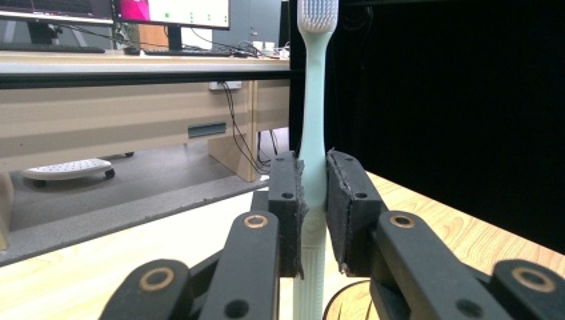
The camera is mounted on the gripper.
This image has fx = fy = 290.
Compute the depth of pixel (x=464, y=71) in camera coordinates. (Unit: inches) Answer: Roughly 40.6 in
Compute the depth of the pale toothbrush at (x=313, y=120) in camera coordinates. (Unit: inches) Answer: Roughly 3.9 in
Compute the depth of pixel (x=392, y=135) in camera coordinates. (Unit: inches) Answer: Roughly 52.9 in
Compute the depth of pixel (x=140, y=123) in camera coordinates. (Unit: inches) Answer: Roughly 52.1 in
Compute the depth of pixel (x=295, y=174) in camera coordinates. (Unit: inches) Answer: Roughly 3.6 in
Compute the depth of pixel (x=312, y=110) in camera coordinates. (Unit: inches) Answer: Roughly 3.9 in
